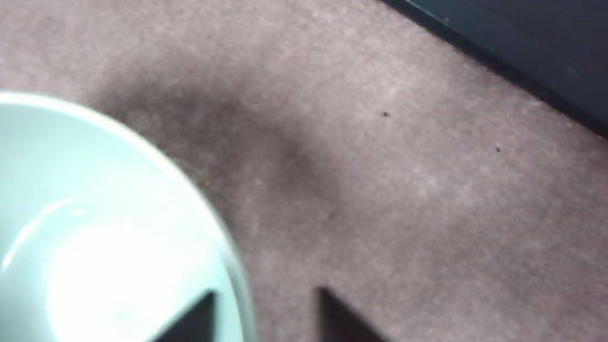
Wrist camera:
Operator: Say whether the bowl seen at [62, 241] is less than 3.5 centimeters from the pincer tips.
A: Yes B: No
Robot: B
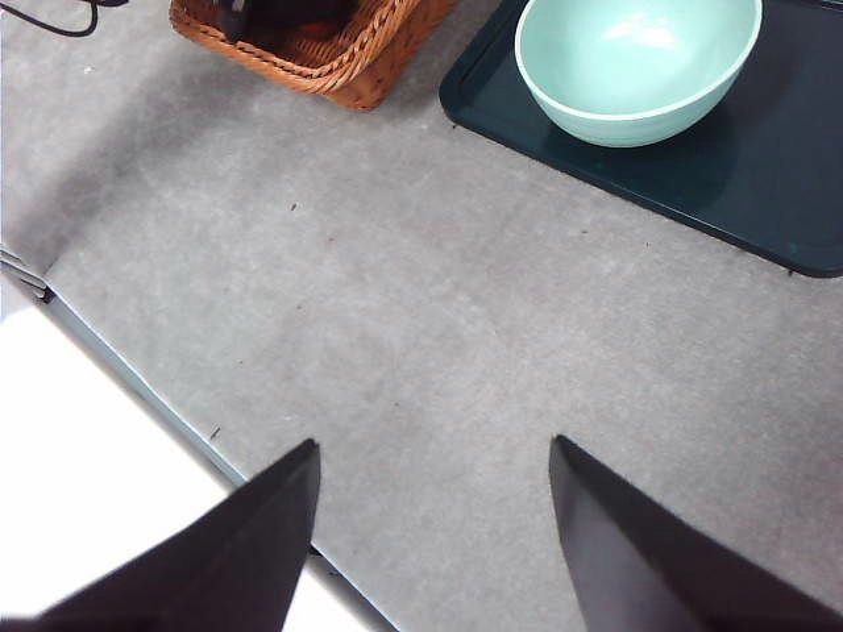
Operator: Say whether the basket seen at [352, 69] is less than 13 centimeters from the pincer tips.
A: Yes B: No
Robot: B
